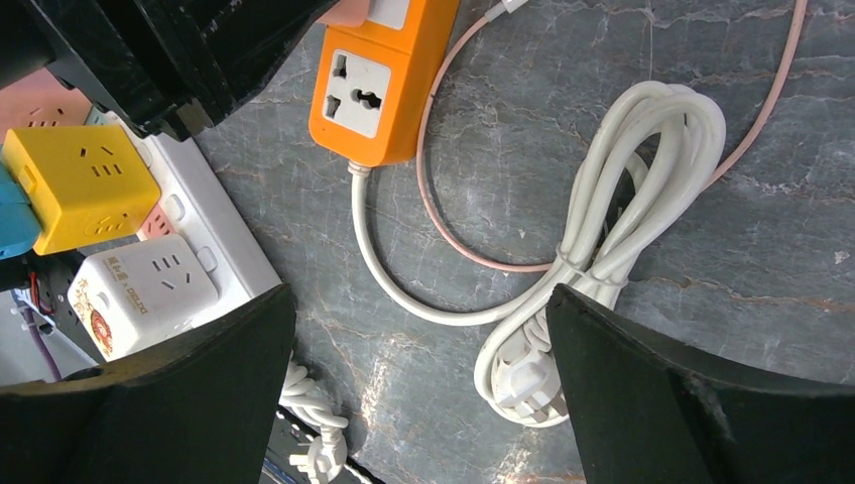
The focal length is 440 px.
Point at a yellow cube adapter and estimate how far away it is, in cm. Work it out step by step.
Location: (76, 166)
Edge pixels: (68, 127), (96, 242)
Size in the image = √((96 − 68)² + (242 − 127)²) = 118 px
Actual size ≈ 7.4 cm
Depth = focal length × actual size / size in the image = 440 × 7.4 / 118 = 27.6 cm
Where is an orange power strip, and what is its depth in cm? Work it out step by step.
Location: (381, 59)
Edge pixels: (321, 56), (429, 88)
Size in the image = √((429 − 321)² + (88 − 56)²) = 113 px
Actual size ≈ 5.5 cm
Depth = focal length × actual size / size in the image = 440 × 5.5 / 113 = 21.4 cm
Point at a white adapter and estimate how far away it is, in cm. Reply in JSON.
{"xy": [140, 291], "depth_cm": 25.5}
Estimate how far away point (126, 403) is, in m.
0.065
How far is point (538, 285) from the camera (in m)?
0.206
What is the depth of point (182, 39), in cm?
10.8
